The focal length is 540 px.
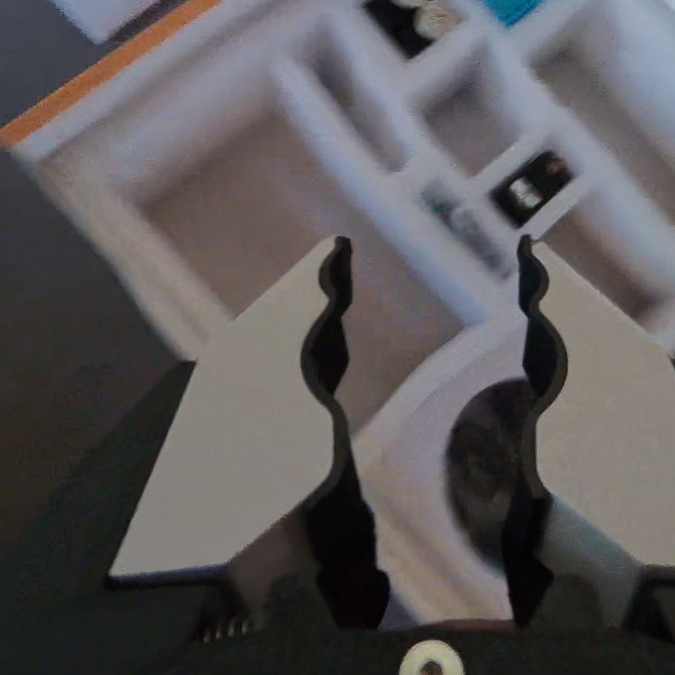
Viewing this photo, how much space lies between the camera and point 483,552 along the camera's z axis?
23.3 centimetres

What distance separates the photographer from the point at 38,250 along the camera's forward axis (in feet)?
1.03

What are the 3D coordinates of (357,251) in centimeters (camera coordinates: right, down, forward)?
(1.4, -4.8, 30.2)

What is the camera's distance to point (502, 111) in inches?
10.90

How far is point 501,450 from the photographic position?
9.63 inches

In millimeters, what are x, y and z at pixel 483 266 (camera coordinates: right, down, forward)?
(69, -33, 240)

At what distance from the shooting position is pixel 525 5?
24.5 cm

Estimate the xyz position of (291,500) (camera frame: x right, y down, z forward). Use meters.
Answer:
(-0.005, 0.021, 0.074)

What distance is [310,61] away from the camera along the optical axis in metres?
0.26

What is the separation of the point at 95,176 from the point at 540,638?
0.25 meters

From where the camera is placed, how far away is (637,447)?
71mm

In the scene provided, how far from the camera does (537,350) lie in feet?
0.33

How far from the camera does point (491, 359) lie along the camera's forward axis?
0.24 meters
